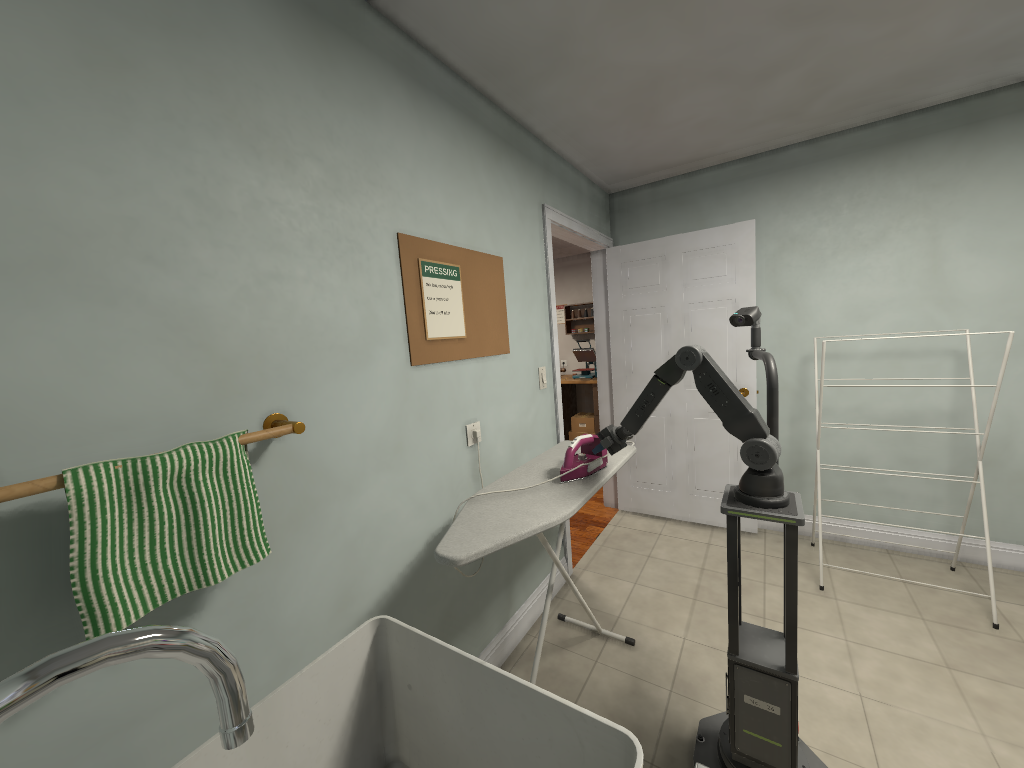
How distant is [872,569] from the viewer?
7.148 feet

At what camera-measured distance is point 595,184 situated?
273.3 centimetres

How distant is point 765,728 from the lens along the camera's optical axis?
1.114m

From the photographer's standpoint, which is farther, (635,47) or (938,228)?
(938,228)

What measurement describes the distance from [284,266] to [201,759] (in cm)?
93.0

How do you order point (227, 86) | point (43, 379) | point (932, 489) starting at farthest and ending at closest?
point (932, 489), point (227, 86), point (43, 379)

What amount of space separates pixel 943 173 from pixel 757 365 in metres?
1.275

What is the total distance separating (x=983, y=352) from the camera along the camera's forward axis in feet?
6.716

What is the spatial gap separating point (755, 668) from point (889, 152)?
2668 millimetres

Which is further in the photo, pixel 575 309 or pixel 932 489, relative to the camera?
pixel 575 309

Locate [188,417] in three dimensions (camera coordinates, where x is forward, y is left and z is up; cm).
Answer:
(80.7, 66.3, -6.9)

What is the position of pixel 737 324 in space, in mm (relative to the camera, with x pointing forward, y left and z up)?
(1471, -842, 222)

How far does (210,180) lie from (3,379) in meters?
0.507

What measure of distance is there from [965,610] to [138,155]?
3370 mm

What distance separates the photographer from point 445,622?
144.8 centimetres

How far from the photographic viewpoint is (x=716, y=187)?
2.583 m

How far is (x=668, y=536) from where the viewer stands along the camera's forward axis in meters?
2.687

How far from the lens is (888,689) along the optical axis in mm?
1481

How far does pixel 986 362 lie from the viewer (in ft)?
6.713

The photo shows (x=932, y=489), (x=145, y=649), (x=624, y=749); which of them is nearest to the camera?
(x=145, y=649)

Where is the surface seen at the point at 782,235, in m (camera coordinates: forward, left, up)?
(2.431, -1.670, 0.917)

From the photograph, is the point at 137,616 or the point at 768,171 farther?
the point at 768,171

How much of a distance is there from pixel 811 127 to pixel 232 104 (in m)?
2.719
